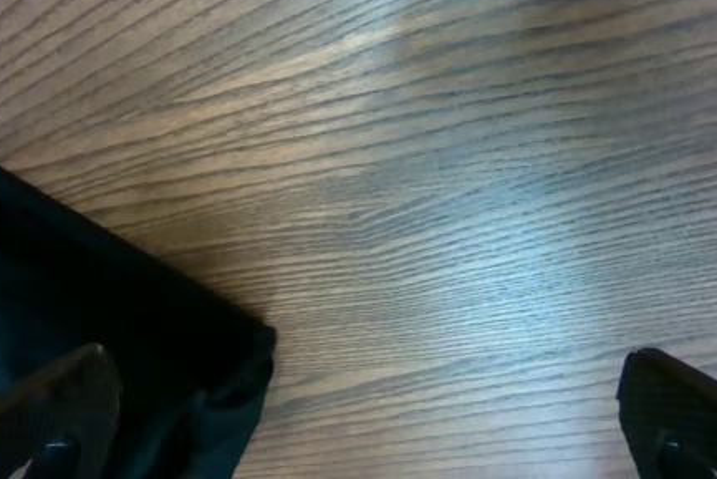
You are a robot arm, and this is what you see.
Prompt: If I wanted my jaws lined up with the dark cloth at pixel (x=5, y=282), how far would I slide sideways, in meters? Tell me briefly.
Response: Looks like 0.186 m to the left.

Prompt: How far to go forward till I'm level with the dark cloth, in meters? Tell me briefly.
Response: Roughly 0.152 m ahead of the tips.

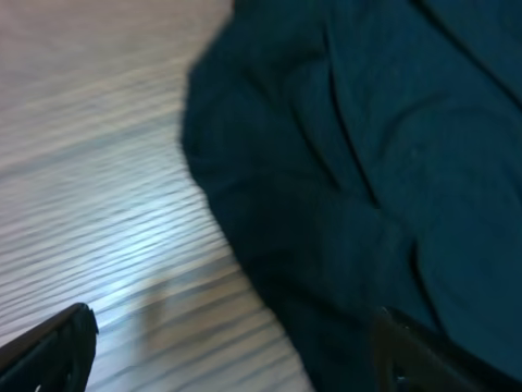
Prompt: If I wanted my jaws lined up with the dark cloth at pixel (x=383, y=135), how far would I slide sideways, in meters? Tell me briefly.
Response: Looks like 0.092 m to the right.

Prompt: How far to go forward till I'm level with the dark cloth, in meters? Tell me briefly.
Response: Roughly 0.140 m ahead of the tips.

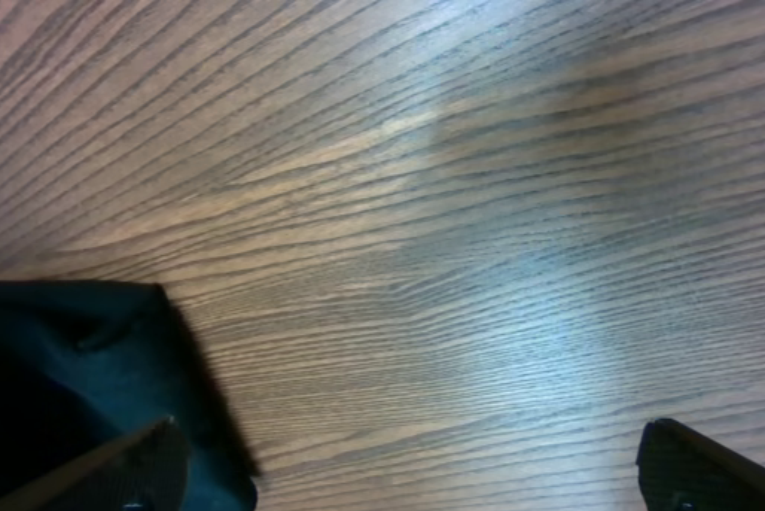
Prompt: If I wanted my jaws lined up with the dark cloth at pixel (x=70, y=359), how far would I slide sideways, in meters? Tell me briefly.
Response: Looks like 0.201 m to the left.

Prompt: How far to go forward till I'm level with the dark cloth, in meters? Tell me briefly.
Response: Roughly 0.158 m ahead of the tips.

